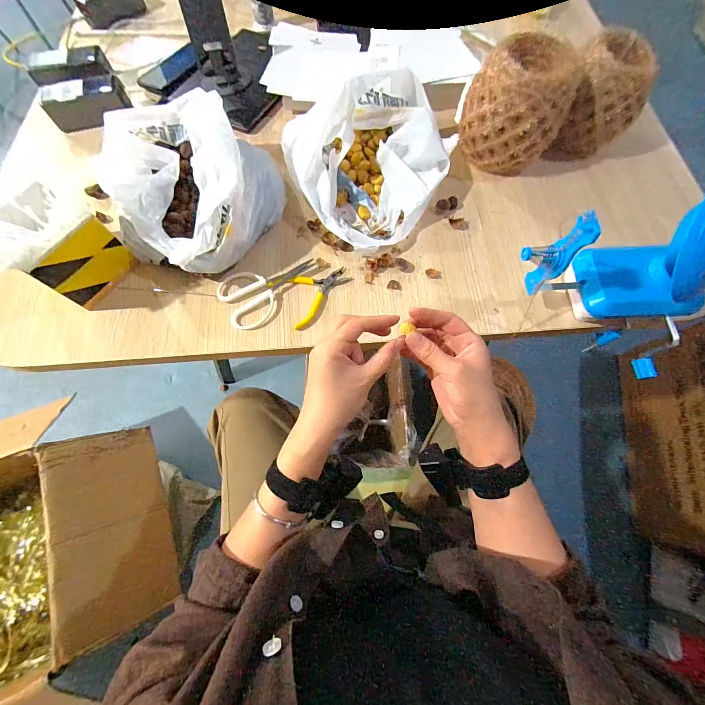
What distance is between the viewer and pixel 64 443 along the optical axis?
2.433 feet

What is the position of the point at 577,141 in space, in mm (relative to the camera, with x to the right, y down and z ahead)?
(373, -350, 528)

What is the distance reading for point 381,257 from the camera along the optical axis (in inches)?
18.93

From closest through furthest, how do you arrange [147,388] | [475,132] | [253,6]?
[475,132] < [253,6] < [147,388]

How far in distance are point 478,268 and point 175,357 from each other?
1.503ft

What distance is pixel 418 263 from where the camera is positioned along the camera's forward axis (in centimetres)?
48.7

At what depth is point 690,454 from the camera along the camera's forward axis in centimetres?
89.6

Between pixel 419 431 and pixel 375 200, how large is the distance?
0.541m

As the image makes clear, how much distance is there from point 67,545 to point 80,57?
95.6cm

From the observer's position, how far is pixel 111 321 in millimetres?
455

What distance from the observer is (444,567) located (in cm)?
31.7

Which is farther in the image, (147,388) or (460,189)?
(147,388)

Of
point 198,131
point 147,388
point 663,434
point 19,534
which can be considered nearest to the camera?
point 198,131

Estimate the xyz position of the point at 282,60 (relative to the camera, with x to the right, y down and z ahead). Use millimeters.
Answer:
(-130, -538, 587)

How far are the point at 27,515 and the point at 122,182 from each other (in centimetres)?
95.6

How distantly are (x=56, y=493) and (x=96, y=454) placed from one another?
0.105 metres

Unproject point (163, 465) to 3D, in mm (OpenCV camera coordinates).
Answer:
(-627, 374, 1054)

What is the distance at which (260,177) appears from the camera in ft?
1.539

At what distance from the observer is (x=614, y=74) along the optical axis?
463 millimetres

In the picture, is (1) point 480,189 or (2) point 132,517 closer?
(1) point 480,189

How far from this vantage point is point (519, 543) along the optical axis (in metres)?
0.318

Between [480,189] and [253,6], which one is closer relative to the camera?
[480,189]

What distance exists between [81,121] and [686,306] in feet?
3.242
